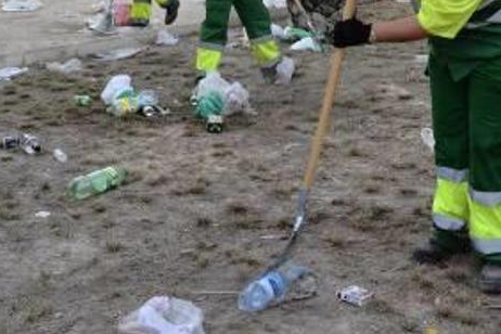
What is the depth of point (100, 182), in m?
5.04
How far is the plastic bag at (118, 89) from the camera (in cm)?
683.4
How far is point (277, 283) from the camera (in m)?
3.59
